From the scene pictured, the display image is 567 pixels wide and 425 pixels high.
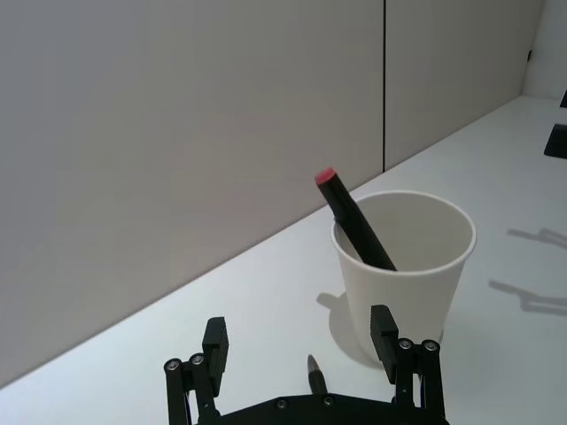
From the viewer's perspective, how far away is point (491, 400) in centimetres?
24.4

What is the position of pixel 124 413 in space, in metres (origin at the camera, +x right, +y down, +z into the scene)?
(-0.123, 0.158, 0.265)

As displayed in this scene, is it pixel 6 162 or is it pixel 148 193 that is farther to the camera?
pixel 148 193

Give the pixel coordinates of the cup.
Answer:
(403, 266)

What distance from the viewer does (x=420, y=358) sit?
0.498 ft

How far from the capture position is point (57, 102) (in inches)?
9.48

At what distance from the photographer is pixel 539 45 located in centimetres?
65.7

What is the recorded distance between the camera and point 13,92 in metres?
0.225

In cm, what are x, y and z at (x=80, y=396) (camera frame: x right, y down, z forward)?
(-16.5, 15.3, 27.9)

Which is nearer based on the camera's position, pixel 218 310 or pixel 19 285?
pixel 19 285

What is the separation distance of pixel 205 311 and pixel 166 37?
243 mm

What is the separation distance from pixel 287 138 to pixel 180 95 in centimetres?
12.7

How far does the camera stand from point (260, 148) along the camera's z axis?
0.361 meters

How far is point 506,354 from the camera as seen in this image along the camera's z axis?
0.270m

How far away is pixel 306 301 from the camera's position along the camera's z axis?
337 millimetres

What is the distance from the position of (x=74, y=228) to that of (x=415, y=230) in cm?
26.7

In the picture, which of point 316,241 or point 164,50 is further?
point 316,241

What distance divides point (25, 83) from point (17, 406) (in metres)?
0.251
